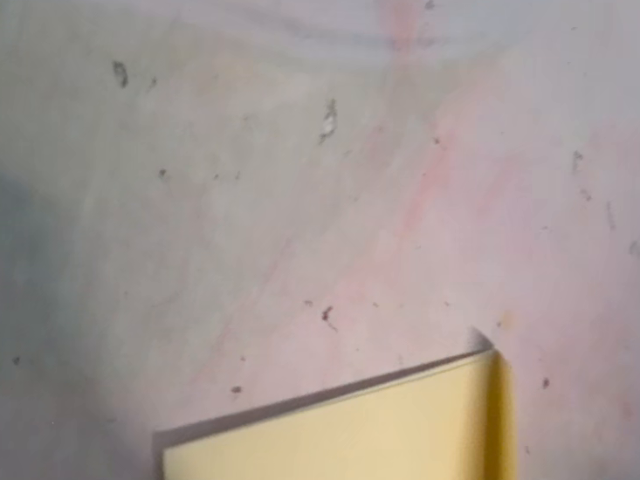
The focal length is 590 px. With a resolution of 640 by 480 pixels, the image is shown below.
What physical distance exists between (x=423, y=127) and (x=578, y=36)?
7.9 cm

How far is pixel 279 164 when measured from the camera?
0.390 feet

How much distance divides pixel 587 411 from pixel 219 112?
177 mm

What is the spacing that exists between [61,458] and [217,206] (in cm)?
5.0

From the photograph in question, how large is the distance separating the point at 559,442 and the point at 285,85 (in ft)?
0.50

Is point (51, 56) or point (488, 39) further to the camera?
point (488, 39)

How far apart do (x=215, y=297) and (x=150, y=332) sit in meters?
0.01

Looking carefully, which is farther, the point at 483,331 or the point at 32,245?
the point at 483,331

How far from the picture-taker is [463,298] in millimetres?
166

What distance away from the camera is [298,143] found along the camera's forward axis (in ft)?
0.40

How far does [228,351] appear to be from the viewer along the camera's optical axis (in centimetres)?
10.8

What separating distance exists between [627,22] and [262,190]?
16.6 centimetres

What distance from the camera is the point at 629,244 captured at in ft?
0.80

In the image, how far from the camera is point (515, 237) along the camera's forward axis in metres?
0.18

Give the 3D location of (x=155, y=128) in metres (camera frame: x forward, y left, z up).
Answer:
(0.099, 0.028, 0.017)

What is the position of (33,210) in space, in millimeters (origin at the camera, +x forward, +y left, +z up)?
(82, 43, 4)

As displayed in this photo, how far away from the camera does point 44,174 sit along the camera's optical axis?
0.08 m

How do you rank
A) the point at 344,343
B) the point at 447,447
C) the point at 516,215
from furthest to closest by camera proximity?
the point at 516,215 → the point at 447,447 → the point at 344,343

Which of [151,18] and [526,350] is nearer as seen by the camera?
[151,18]

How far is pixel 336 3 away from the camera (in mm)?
131

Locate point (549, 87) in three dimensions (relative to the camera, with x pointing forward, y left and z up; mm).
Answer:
(197, -61, 37)

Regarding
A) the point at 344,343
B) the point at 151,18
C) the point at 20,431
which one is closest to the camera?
the point at 20,431

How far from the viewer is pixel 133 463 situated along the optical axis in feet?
0.30
